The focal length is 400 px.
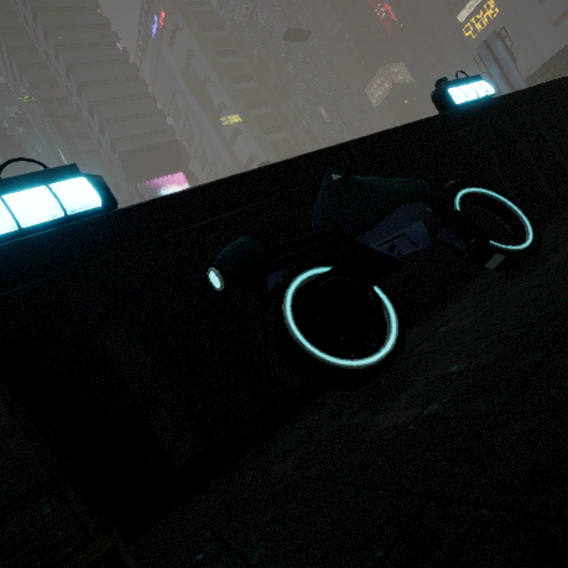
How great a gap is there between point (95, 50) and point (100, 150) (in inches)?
545

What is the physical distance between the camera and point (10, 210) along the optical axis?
2710 mm

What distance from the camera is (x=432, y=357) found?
2378mm

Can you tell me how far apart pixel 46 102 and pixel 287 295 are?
7514 cm

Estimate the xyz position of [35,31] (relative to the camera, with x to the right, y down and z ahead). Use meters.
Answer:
(-35.44, -35.92, 63.66)

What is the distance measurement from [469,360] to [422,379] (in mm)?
273

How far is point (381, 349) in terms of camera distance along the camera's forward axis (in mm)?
2441

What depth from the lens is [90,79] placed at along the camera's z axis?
199ft

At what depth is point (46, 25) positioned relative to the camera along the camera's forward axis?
199 feet

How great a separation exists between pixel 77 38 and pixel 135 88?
31.3 ft

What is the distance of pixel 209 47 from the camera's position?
277 ft

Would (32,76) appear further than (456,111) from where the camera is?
Yes

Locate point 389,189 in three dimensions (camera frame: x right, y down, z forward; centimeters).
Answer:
(88, -75, 326)

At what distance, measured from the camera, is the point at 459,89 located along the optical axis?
18.7ft

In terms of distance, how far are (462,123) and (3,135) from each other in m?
67.2

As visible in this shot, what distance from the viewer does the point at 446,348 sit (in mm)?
2388

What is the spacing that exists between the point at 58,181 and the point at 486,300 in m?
3.27

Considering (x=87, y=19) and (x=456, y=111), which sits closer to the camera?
(x=456, y=111)

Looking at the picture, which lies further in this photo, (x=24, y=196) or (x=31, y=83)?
(x=31, y=83)

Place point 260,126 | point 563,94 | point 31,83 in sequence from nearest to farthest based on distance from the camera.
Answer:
point 563,94
point 31,83
point 260,126

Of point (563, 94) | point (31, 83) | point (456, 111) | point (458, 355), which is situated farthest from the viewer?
point (31, 83)

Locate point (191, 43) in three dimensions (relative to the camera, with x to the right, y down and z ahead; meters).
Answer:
(-18.01, -47.65, 86.15)

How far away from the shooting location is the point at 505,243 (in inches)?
187
